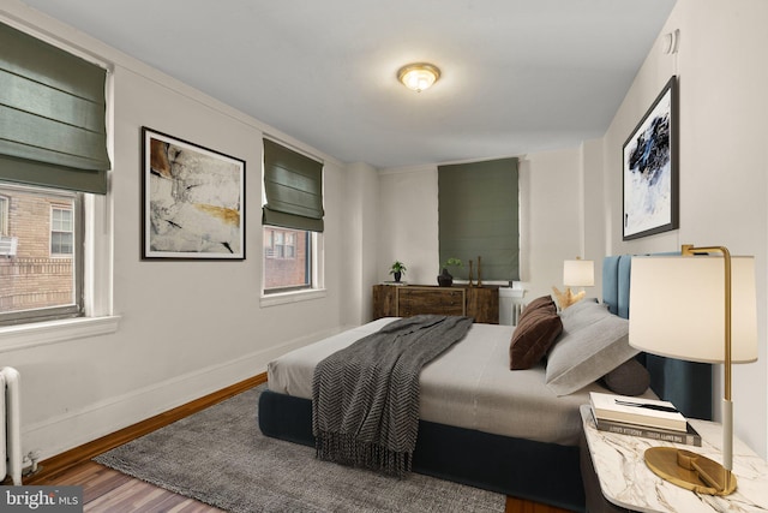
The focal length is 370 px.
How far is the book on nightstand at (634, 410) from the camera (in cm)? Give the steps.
Endpoints: (590, 405), (685, 418)
True size ≈ 34.5 cm
Size in the image = √((685 − 590)² + (418 − 405)²) = 96 px
Distance from the camera = focal length × true size ÷ size in the image = 370 × 34.5 ÷ 96 = 133.0 cm
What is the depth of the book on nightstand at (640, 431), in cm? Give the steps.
Endpoints: (593, 419), (700, 435)
True size ≈ 37.1 cm
Size in the image = √((700 − 593)² + (435 − 419)²) = 108 px
Distance from the camera = focal length × true size ÷ size in the image = 370 × 37.1 ÷ 108 = 127.1 cm
